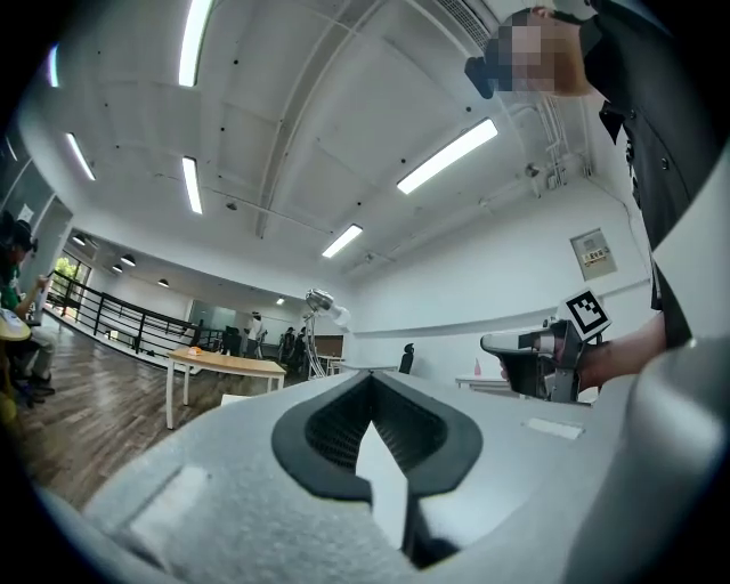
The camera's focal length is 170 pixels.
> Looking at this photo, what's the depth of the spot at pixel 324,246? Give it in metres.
3.95 m
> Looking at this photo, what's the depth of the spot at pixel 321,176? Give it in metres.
2.29 m
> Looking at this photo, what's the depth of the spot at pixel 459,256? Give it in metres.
2.59 m
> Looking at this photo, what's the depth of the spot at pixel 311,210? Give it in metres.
2.97 m
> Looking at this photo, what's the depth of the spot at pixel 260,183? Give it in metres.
2.42 m
